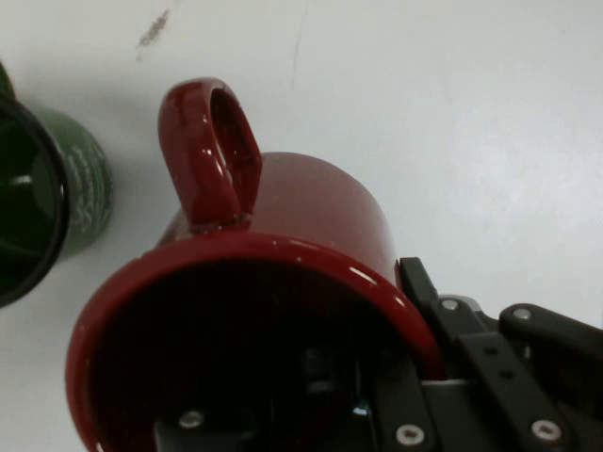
the spot at pixel (325, 218) depth (centimetres): 14.5
depth reading for the spot at pixel (10, 363) (centimetres): 31.0
lens-to-spot at pixel (38, 168) distance (centimetres): 30.5
